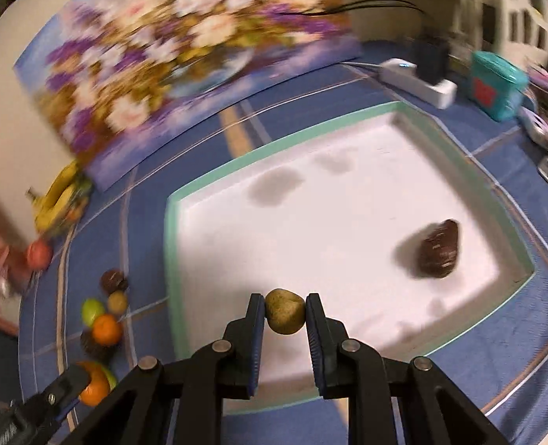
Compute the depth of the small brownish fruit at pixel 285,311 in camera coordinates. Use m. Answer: 0.119
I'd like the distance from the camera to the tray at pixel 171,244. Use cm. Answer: 23.0
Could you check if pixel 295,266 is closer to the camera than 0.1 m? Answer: Nope
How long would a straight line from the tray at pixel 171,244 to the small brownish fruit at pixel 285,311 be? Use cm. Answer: 15.9
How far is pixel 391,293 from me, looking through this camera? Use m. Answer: 0.165
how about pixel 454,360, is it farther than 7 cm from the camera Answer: Yep
